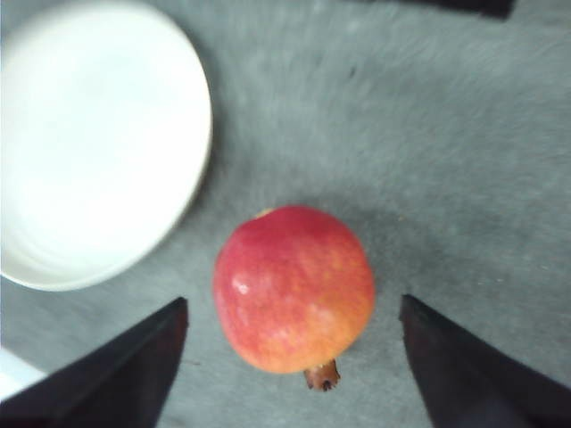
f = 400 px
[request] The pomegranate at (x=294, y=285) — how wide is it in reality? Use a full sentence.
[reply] The breadth of the pomegranate at (x=294, y=285) is about 72 millimeters.
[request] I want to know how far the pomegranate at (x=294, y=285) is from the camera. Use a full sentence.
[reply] The z-distance from the camera to the pomegranate at (x=294, y=285) is 162 millimeters.
